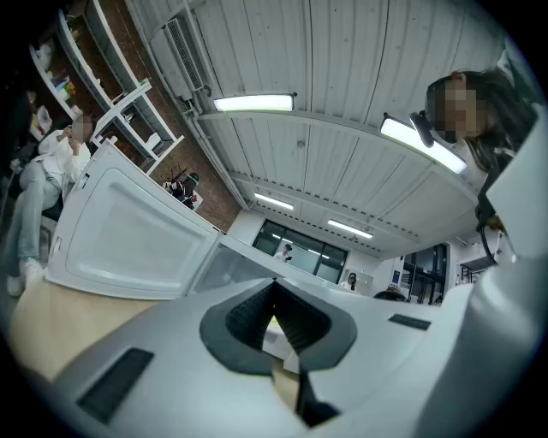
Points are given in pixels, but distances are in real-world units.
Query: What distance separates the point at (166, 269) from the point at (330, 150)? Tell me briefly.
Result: Somewhere around 2.39 metres.
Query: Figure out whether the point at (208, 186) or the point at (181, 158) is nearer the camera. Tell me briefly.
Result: Should be the point at (181, 158).
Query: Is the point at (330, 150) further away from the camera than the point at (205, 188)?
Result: No
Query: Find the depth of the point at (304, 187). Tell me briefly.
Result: Roughly 3.07 metres from the viewpoint.
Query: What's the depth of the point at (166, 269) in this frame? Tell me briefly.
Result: 0.27 metres from the camera.
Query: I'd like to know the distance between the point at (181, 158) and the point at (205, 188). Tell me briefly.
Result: Roughly 0.94 metres.
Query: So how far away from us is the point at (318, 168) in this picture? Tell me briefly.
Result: Somewhere near 2.38 metres.
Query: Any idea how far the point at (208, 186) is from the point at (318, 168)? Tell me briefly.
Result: It's about 2.64 metres.
